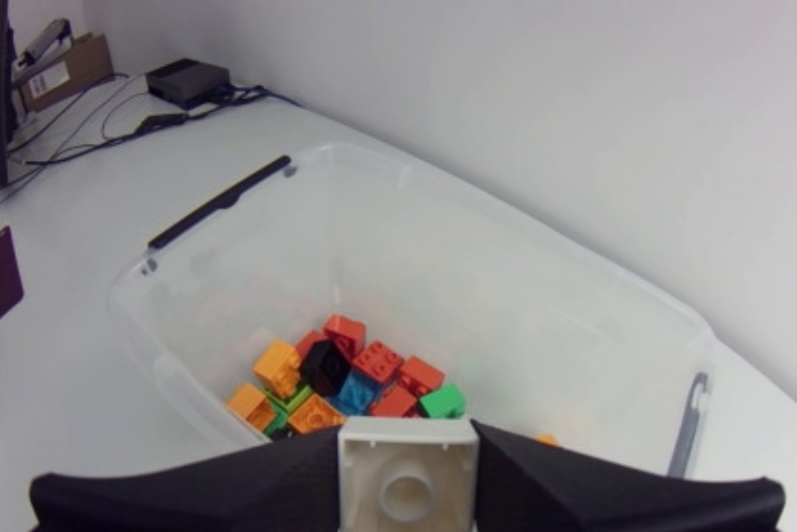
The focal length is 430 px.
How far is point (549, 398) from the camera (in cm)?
29.0
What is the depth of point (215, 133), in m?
0.640
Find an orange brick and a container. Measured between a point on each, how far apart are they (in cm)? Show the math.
Orange brick: pixel (276, 369), depth: about 30.1 cm
Container: pixel (365, 238), depth: about 30.3 cm
Difference in the image plane: about 11.4 cm
Depth difference = 30.3 - 30.1 = 0.2 cm
Straight-line distance = sqrt(difference in the image plane^2 + depth difference^2) = sqrt(11.4^2 + 0.2^2) = 11.4 cm
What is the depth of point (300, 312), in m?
0.332
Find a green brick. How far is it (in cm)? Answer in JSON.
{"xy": [441, 405], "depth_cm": 31.6}
